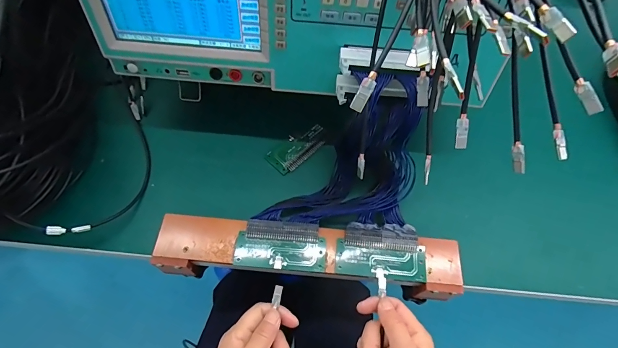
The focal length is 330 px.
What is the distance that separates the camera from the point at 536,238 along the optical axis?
1.465ft

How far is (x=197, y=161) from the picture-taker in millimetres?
434

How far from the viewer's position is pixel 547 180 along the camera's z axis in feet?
1.460

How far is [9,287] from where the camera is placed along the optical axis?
1222 mm

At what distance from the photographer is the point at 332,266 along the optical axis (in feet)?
1.182

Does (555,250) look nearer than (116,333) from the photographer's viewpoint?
Yes

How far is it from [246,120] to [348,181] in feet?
0.596

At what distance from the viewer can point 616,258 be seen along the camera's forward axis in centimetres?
40.5

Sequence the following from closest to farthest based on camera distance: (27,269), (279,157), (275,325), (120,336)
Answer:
1. (275,325)
2. (279,157)
3. (27,269)
4. (120,336)

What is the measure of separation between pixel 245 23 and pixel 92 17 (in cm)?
14.9

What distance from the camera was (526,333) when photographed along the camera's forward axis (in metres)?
1.365

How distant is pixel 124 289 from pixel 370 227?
1.348 metres

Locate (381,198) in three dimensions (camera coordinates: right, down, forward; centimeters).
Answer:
(8.6, 2.9, 38.8)

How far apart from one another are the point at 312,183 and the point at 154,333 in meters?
1.387

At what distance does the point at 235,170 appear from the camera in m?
0.431

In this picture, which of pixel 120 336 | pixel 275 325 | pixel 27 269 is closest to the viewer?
pixel 275 325

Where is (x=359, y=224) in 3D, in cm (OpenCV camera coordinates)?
(5.8, 5.8, 37.3)

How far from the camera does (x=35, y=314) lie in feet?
4.087

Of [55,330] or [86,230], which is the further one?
[55,330]

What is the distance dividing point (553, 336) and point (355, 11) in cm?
160.8

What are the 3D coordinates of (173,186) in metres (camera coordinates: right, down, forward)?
(-0.173, 0.016, 0.419)

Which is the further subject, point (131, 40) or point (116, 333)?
point (116, 333)

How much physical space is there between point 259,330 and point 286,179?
0.580 feet
